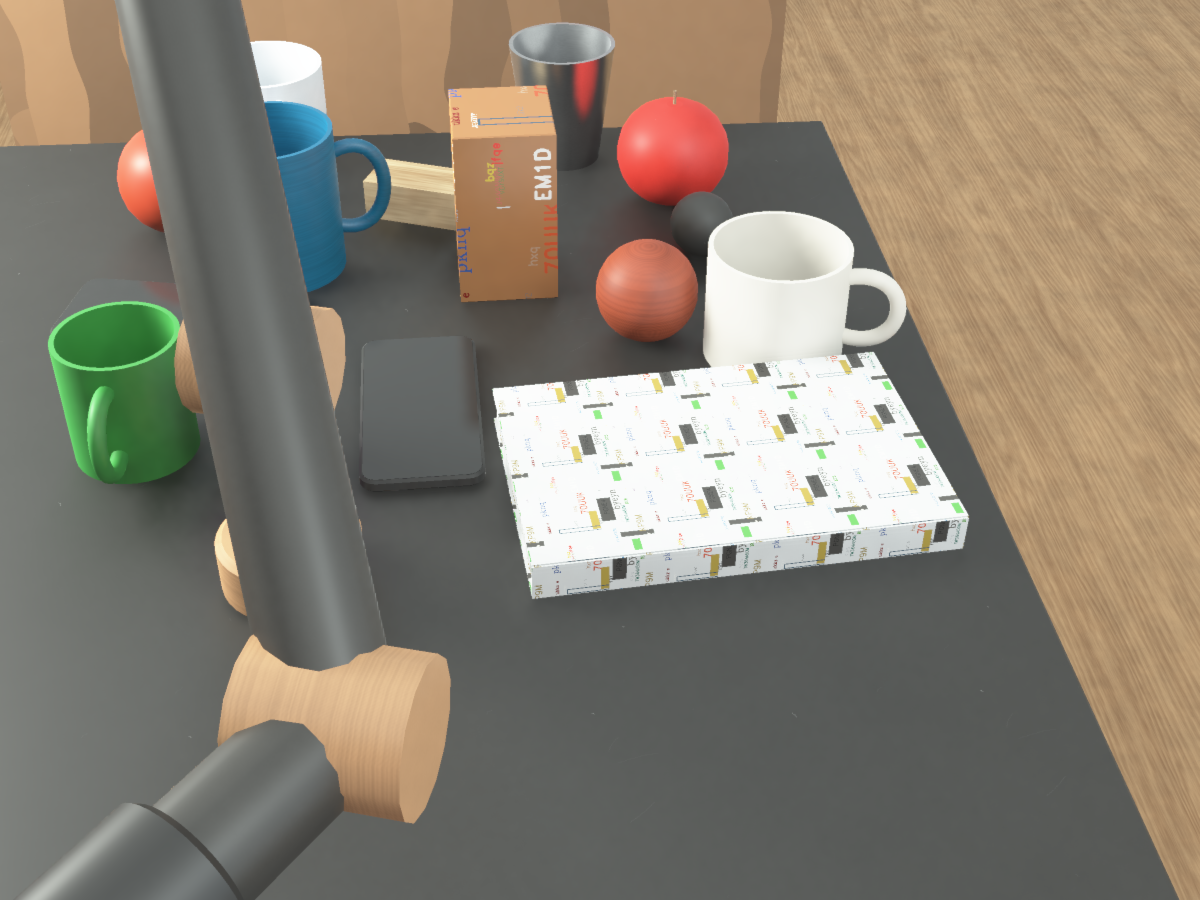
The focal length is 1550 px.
How far off is the mug at (x=785, y=308) from whoever took this picture (centimetres)?
=> 94.5 cm
Answer this for the image: the box at (x=505, y=192) closer to the camera than the book at (x=718, y=474)? Return a boolean.
=> false
Relative to the camera, is the spot at pixel (x=667, y=318) farther off than the cup at (x=568, y=83)? Return a boolean.
=> false
How far from the camera would you say the spot at pixel (x=1015, y=476) is (centimetres)?
=> 191.4 cm
Where along the depth axis is the spot at pixel (x=283, y=222), counting from the camera (centimetres)?
=> 55.4 cm
distance the cup at (x=568, y=83) and the box at (x=505, y=192)
In centimetres, please.
=> 18.8 cm
How far away from the viewer does the spot at pixel (x=233, y=518) sit (centimetres)?
=> 53.4 cm
